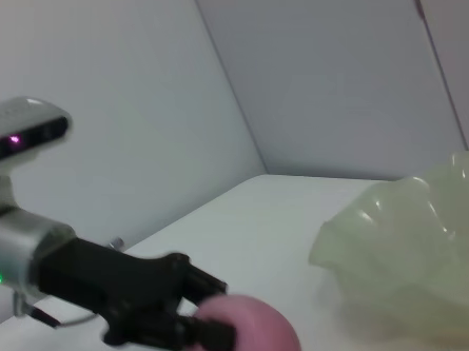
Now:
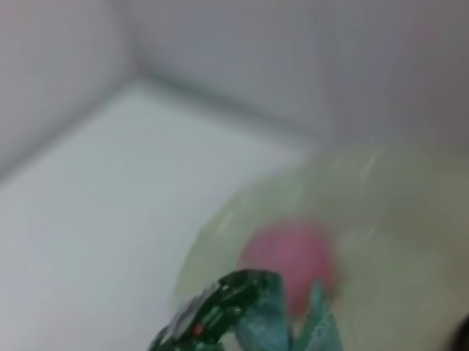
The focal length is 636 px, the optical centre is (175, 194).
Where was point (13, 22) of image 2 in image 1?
[171, 87]
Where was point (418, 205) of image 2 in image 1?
out of view
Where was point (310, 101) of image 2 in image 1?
[454, 104]
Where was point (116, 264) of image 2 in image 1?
[257, 268]
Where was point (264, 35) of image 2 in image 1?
[406, 47]
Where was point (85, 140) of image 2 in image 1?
[226, 195]
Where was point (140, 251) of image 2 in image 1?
[282, 257]
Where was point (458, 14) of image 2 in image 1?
out of view
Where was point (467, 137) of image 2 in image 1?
out of view
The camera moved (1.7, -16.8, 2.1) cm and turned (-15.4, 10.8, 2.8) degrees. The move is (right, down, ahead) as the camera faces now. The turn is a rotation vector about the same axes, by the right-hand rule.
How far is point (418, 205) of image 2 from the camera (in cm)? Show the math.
In image 1: out of view, so can't triangulate
Estimated depth: about 48.2 cm
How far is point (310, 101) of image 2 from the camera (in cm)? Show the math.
In image 1: (454, 104)
Lens distortion: small
Without the rotation = (454, 104) rotated by (15.4, -10.8, -2.8) degrees = (327, -82)
Disparity in y = -82 - 101 = -183 px
Pixels from centre = -82 - 194 = -276 px
Depth = (focal length * move down - pixels from centre * move ahead) / disparity = (636 * (-16.8) - (-276) * 2.1) / (-183) = (-10684.8 - (-579.6)) / (-183) = -10105.2 / (-183) = 55.2 cm
